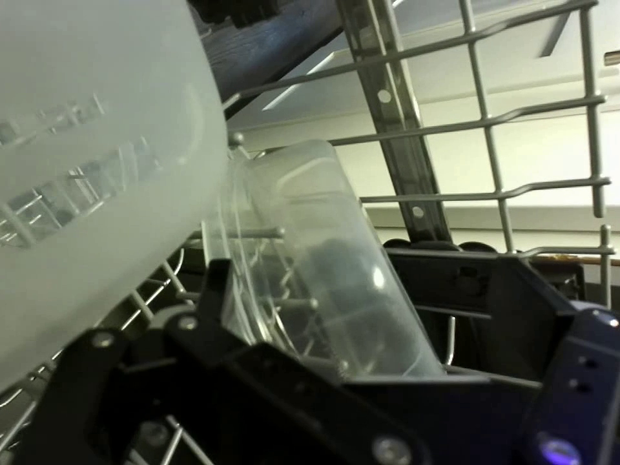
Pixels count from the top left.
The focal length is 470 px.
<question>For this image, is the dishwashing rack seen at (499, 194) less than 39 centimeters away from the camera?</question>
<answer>yes</answer>
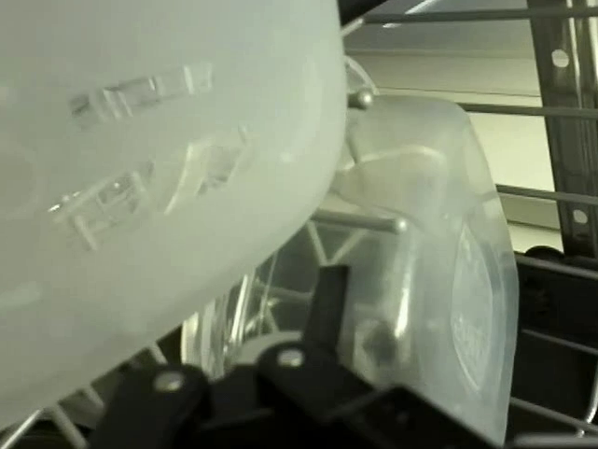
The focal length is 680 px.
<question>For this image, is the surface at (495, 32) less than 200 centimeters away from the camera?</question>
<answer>yes</answer>
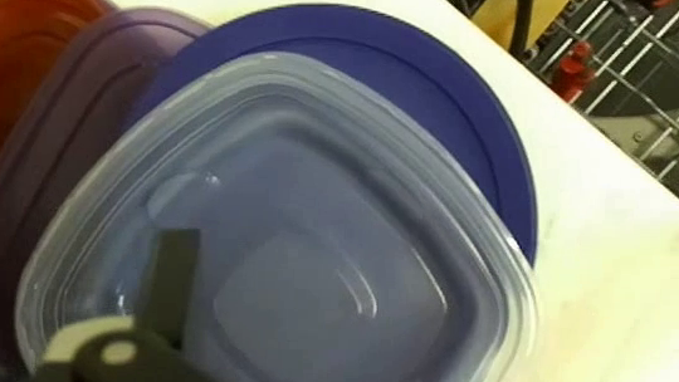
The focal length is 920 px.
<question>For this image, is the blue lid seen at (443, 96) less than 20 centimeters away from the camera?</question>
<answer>no</answer>
